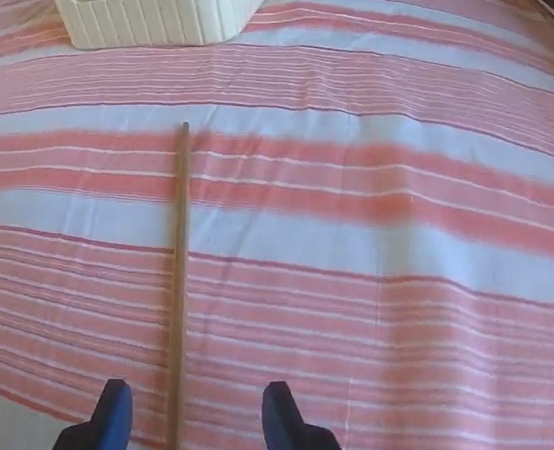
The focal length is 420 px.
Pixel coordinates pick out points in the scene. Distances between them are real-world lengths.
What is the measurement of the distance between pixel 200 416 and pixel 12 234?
0.455 ft

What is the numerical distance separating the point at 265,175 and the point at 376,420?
0.126 m

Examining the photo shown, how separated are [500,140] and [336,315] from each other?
0.160 metres

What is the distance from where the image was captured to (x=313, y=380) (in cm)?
14.2

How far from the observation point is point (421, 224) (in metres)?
0.185

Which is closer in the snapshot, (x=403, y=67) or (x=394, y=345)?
(x=394, y=345)

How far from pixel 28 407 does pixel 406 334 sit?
0.496 feet

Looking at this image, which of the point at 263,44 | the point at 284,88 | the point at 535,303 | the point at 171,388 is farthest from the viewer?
the point at 263,44

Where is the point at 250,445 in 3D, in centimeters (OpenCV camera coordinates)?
(-0.7, 7.4, 12.6)

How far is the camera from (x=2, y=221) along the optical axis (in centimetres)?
19.1

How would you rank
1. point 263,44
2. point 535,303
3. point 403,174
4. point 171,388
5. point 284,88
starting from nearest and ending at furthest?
point 171,388 < point 535,303 < point 403,174 < point 284,88 < point 263,44

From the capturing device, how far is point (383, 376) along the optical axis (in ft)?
0.466

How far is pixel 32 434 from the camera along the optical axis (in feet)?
0.401

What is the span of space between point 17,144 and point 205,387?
211mm

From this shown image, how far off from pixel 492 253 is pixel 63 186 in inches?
8.73

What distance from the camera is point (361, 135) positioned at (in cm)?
22.5

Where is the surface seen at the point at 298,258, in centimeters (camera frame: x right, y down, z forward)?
(0.9, 1.4, 17.5)

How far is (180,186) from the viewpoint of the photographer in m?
0.202

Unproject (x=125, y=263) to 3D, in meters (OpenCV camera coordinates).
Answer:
(-0.067, 0.016, 0.174)

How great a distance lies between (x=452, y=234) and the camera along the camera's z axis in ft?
0.597

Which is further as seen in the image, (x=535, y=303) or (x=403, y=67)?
(x=403, y=67)

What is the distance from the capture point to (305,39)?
0.977 feet

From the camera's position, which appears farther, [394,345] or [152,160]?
[152,160]
